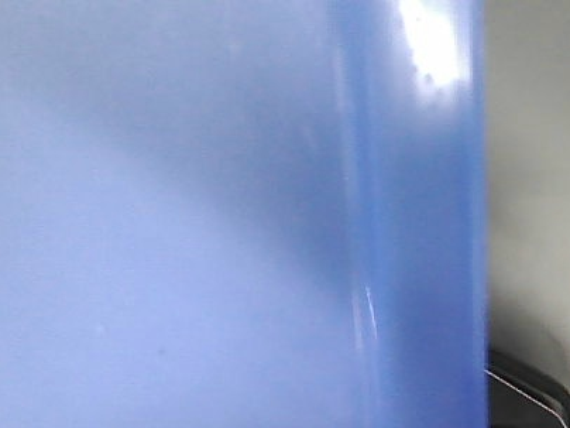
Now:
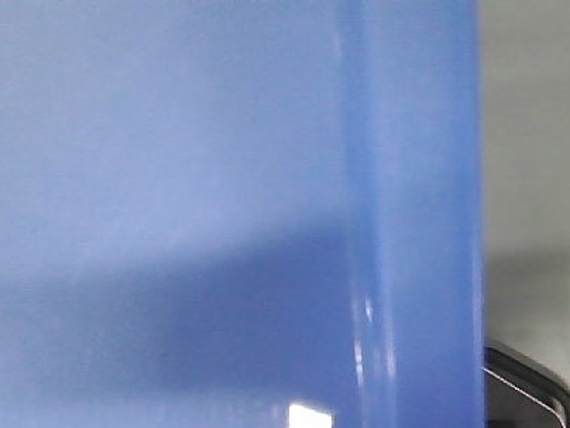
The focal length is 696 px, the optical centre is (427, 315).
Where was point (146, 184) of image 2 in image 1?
[113, 183]
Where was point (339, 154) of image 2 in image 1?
[317, 151]
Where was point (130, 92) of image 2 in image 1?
[96, 86]
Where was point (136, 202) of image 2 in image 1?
[103, 203]
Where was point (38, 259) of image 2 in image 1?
[1, 263]
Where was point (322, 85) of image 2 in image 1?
[299, 78]
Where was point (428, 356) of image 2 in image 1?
[404, 372]
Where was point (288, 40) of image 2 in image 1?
[263, 29]
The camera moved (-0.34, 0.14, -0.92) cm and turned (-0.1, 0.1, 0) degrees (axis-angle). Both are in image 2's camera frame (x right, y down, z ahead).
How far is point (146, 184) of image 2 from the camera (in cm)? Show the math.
Match in image 1: (113, 183)
Lens distortion: small
With the camera's turn undone = (113, 183) rotated by (0.1, -0.1, 0) degrees = (111, 182)
Shift in x = 111 - 146 = -35 px
Pixels from centre = 111 - 427 = -316 px
Depth = (focal length · move right - pixels from centre · move ahead) / shift = (696 · (-0.34) - (-316) · (-0.92)) / (-35) = (-236.64 - 290.72) / (-35) = -527.36 / (-35) = 15.1 cm
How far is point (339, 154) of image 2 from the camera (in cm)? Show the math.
Match in image 1: (317, 151)
Lens distortion: small
With the camera's turn undone = (317, 151) rotated by (0.1, -0.1, 0) degrees = (316, 150)
Shift in x = 316 - 339 = -23 px
Pixels from centre = 316 - 427 = -111 px
Depth = (focal length · move right - pixels from centre · move ahead) / shift = (696 · (-0.34) - (-111) · (-0.92)) / (-23) = (-236.64 - 102.12) / (-23) = -338.76 / (-23) = 14.7 cm
